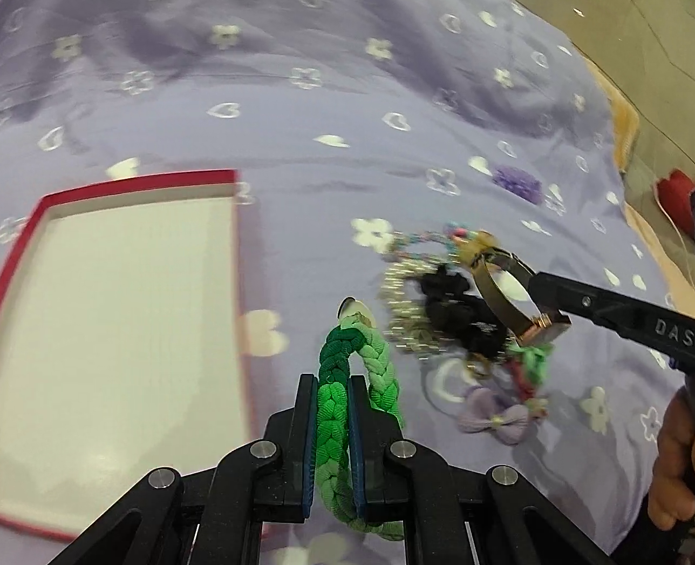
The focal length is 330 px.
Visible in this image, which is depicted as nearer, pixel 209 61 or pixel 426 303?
pixel 426 303

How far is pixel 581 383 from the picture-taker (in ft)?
0.741

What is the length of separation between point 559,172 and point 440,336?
581 millimetres

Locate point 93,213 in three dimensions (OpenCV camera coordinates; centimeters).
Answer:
(-24.4, -7.2, 25.0)

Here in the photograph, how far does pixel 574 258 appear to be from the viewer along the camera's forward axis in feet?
1.208

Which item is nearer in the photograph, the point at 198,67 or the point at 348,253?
the point at 348,253

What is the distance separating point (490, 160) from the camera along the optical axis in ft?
1.587

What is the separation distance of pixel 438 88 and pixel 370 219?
1.170 feet

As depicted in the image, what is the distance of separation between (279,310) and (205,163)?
20.0 cm

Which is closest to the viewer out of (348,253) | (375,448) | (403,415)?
(375,448)

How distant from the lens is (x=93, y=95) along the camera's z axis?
0.960ft

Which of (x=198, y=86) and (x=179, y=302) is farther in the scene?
(x=198, y=86)

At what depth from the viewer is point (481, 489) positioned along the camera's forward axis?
6.3 centimetres

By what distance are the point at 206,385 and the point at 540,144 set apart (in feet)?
2.338

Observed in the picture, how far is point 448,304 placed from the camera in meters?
0.226

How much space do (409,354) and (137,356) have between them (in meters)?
0.184

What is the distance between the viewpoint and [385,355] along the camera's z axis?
121mm

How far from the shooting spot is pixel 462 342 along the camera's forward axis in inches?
9.38

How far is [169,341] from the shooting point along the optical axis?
0.630 ft

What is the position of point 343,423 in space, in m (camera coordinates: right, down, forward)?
(-0.001, 0.045, 0.101)

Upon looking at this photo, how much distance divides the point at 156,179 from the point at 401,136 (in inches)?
12.75

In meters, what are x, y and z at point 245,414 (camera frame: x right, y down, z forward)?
(-0.057, 0.074, 0.171)

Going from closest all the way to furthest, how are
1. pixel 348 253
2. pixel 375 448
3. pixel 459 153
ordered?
pixel 375 448 → pixel 348 253 → pixel 459 153
